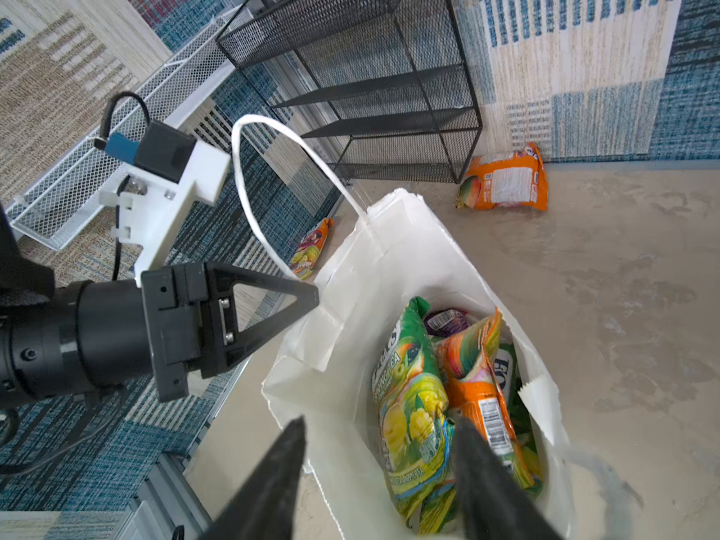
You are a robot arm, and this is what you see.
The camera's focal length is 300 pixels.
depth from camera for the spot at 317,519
41.5 cm

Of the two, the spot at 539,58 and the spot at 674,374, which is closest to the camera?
the spot at 674,374

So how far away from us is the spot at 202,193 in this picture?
20.2 cm

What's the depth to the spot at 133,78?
51.0 cm

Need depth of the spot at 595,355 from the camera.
34.2 cm

